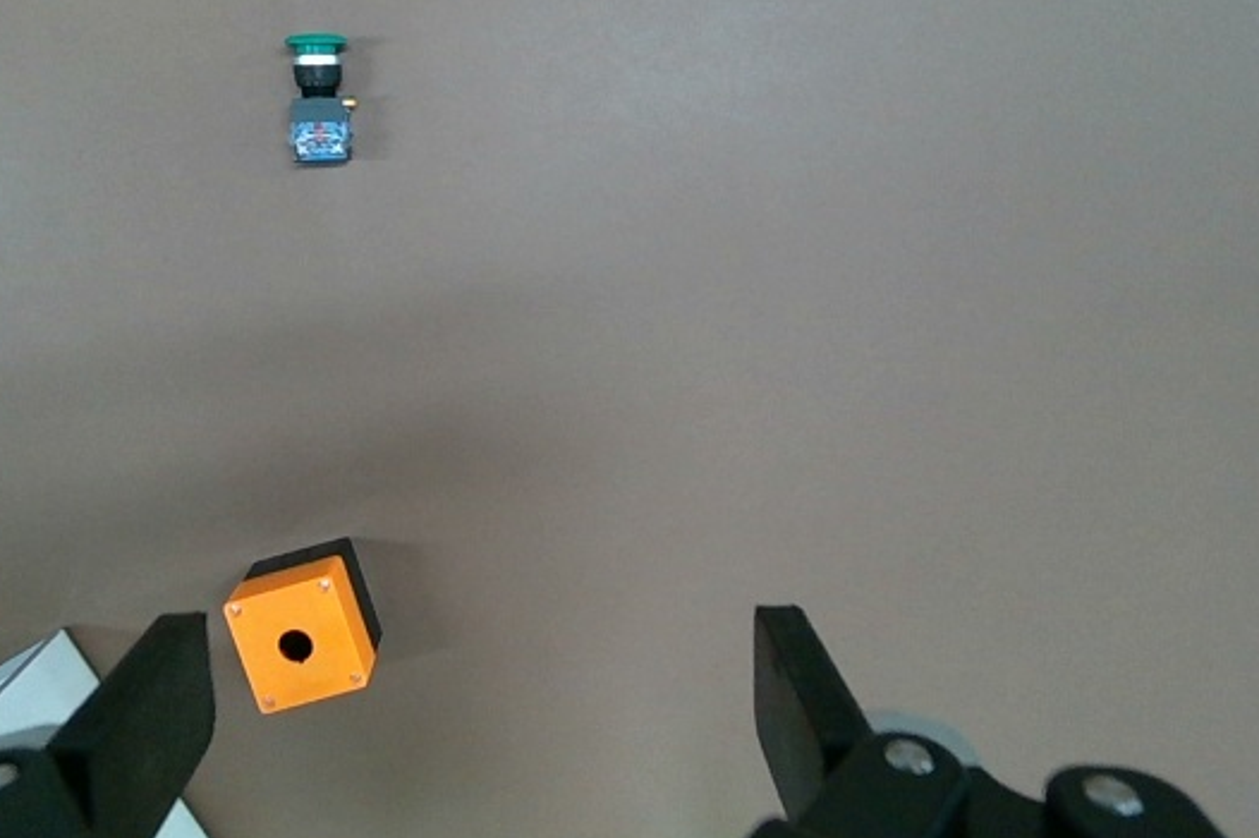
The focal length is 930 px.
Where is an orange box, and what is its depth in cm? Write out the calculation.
Pixel: (302, 618)
Endpoints: (281, 557), (327, 698)
Apparent size = √((327 − 281)² + (698 − 557)²) = 148 px
True size ≈ 9.6 cm
Depth = focal length × true size ÷ apparent size = 930 × 9.6 ÷ 148 = 60.3 cm
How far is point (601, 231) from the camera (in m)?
0.61
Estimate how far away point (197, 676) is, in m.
0.15
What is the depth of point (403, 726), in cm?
65.9
